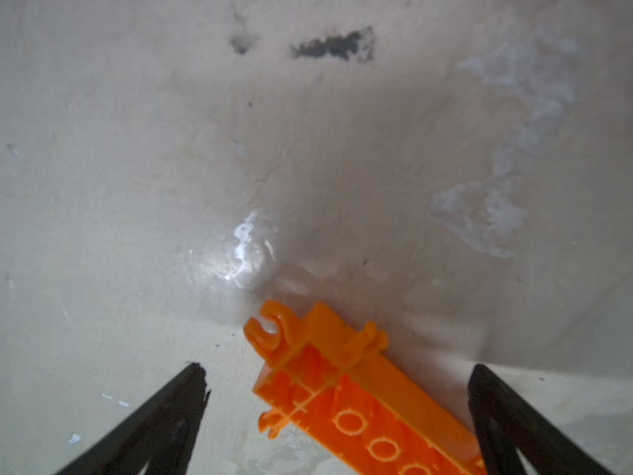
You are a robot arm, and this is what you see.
Prompt: How far away from the viewer does the spot at pixel column 232, row 91 sit?
Response: It's about 8.5 cm away.

Prompt: The spot at pixel column 466, row 165 is how far from the camera?
Response: Close to 7.9 cm.

Prompt: Figure out whether the spot at pixel column 280, row 449 or the spot at pixel column 275, row 20 is nearer the camera.
Response: The spot at pixel column 275, row 20 is nearer the lens.

Prompt: The spot at pixel column 228, row 51: less than 18 cm from camera? Return a boolean.
Response: True

Prompt: If I drew a straight line from the spot at pixel column 275, row 20 to the spot at pixel column 280, row 449, how long would it be?
Response: Around 17.0 cm, point to point.

Prompt: Camera distance of the spot at pixel column 26, row 232?
Response: Approximately 12.0 cm.

Prompt: Give an estimate of the distance between the spot at pixel column 228, row 51 and the spot at pixel column 26, row 232.
Response: Approximately 11.2 cm.

